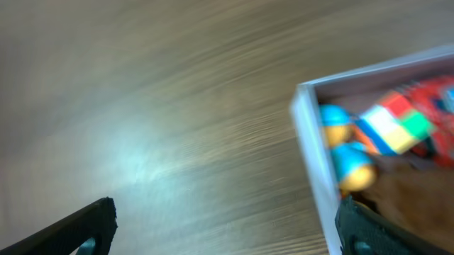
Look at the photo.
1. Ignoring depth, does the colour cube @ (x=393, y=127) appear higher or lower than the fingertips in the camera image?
higher
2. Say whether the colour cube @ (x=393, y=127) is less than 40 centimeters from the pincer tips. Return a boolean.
true
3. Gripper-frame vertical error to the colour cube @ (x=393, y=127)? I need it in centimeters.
down 3.4 centimeters
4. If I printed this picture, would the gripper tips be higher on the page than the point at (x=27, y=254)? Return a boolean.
true
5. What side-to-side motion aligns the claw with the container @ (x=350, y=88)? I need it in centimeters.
right 14.5 centimeters
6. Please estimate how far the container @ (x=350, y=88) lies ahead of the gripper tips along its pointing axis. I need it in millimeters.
190 millimeters
